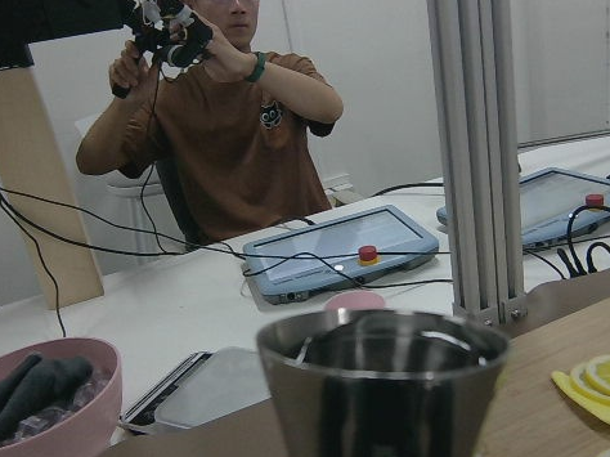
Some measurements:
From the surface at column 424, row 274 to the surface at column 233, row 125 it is 0.69 meters.
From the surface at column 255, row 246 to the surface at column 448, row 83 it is 0.64 meters.
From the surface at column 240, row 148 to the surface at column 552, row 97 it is 1.60 meters.
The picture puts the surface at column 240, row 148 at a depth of 1.45 meters.
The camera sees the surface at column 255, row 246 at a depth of 1.07 meters.
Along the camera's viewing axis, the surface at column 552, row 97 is 2.46 meters out.
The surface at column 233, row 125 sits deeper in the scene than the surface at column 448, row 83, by 0.94 meters.
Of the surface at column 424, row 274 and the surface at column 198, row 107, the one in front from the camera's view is the surface at column 424, row 274.
